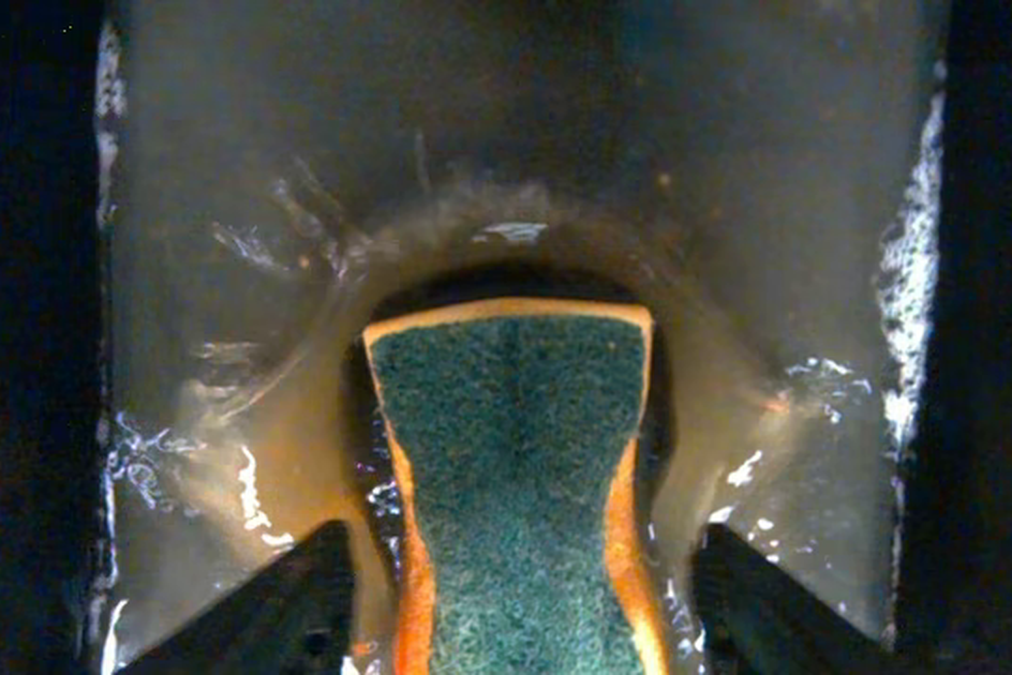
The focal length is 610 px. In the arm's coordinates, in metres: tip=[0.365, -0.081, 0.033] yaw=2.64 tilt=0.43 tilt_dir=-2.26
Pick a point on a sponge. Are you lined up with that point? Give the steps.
Sponge: at (508, 374)
Spot straight below the gripper: (513, 534)
Gap right in the picture ≈ -0.001 m
Gap up in the picture ≈ 0.028 m
Picture right, in the arm's axes = (cos(yaw), sin(yaw)) = (cos(2.64), sin(2.64)) = (-0.877, 0.481)
Picture up, in the arm's axes = (-sin(yaw), cos(yaw)) = (-0.481, -0.877)
Move = gap right × picture right + gap up × picture up = -0.001 × (-0.877, 0.481) + 0.028 × (-0.481, -0.877) = (-0.013, -0.025) m
New position = tip + move = (0.365, -0.081) + (-0.013, -0.025) = (0.352, -0.106) m
Distance to move = √((-0.013)² + (-0.025)²) = 0.028 m
Lined up (within 0.02 m)? 0.028 ≥ 0.02, so no
